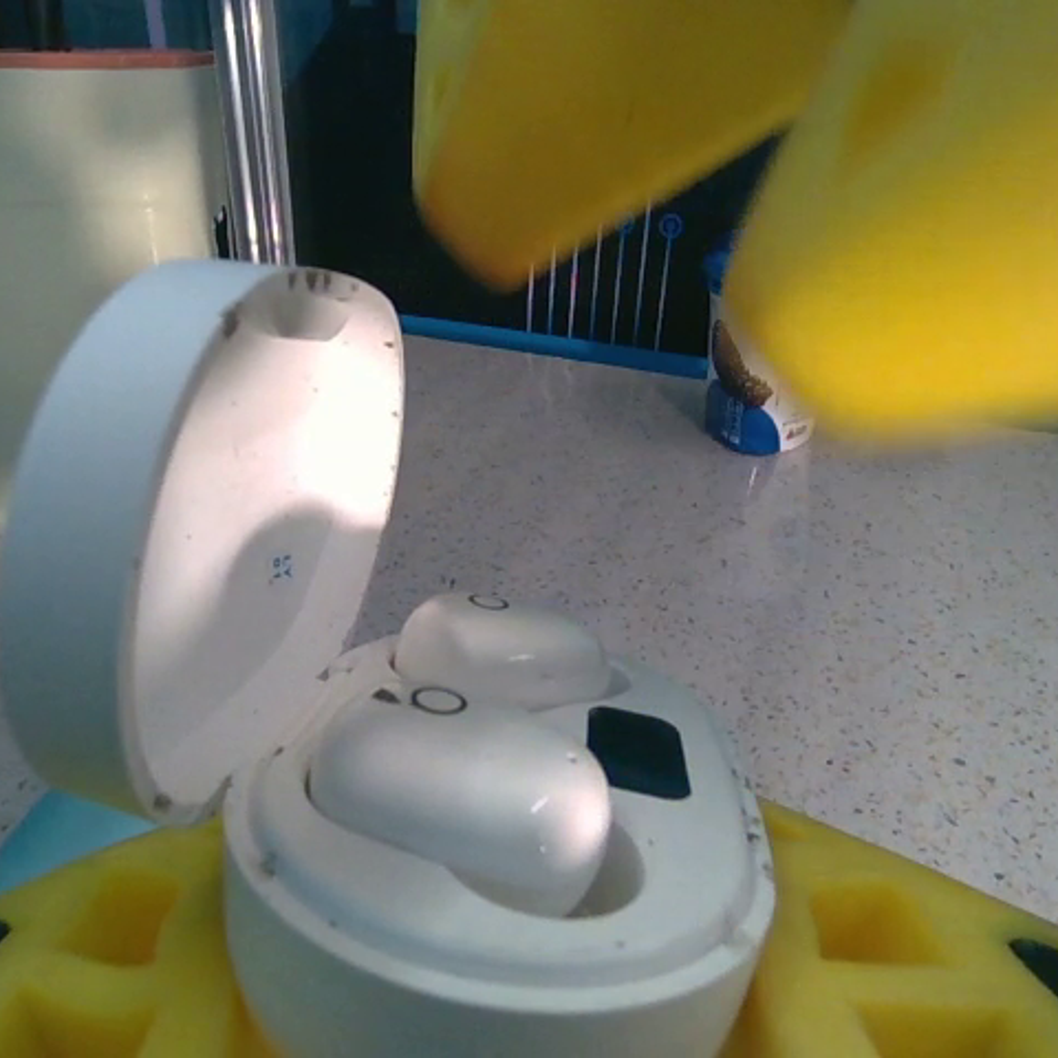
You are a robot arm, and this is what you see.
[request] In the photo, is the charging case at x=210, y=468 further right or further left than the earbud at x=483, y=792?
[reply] Left.
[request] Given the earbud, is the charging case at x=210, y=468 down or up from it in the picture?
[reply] Up.
